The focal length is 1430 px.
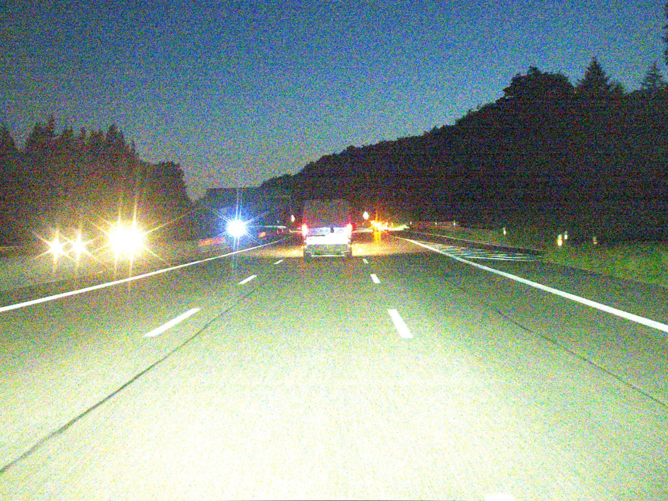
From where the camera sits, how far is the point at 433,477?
8933 millimetres

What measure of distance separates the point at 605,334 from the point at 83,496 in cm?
1321

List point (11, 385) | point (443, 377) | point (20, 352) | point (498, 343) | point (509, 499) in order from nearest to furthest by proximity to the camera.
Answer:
point (509, 499)
point (11, 385)
point (443, 377)
point (20, 352)
point (498, 343)

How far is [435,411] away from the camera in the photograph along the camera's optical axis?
12.2 meters

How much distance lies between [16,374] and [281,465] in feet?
20.8

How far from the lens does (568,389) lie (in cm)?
1383

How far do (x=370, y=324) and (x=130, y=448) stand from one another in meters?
12.7

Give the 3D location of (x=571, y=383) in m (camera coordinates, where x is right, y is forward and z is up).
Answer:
(2.38, 14.35, -1.33)

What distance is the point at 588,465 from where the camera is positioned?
9.48 meters

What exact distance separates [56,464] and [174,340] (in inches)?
390

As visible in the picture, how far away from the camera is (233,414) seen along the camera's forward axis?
39.0ft

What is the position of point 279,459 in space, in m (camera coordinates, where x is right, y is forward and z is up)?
(-0.36, 9.56, -1.38)

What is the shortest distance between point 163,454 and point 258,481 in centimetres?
118

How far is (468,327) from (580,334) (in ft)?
6.68

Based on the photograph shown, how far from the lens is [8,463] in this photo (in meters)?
9.41

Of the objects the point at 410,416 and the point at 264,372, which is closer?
the point at 410,416

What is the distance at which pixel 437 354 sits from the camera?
683 inches

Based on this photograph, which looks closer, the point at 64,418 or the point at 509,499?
the point at 509,499

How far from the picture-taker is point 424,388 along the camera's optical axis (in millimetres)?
13839

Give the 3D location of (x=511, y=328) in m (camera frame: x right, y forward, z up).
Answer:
(2.67, 21.48, -1.17)

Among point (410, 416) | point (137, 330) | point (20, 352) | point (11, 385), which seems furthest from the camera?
point (137, 330)

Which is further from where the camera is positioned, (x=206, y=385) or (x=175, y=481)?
(x=206, y=385)

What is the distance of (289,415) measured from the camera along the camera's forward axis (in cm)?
1183
